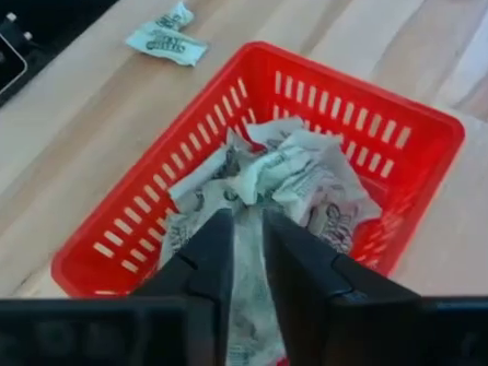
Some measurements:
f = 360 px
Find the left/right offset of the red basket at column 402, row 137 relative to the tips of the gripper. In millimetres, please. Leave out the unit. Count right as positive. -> +75
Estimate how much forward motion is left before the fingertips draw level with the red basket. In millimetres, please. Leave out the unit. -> 69
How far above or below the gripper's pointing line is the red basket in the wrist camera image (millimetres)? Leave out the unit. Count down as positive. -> -10
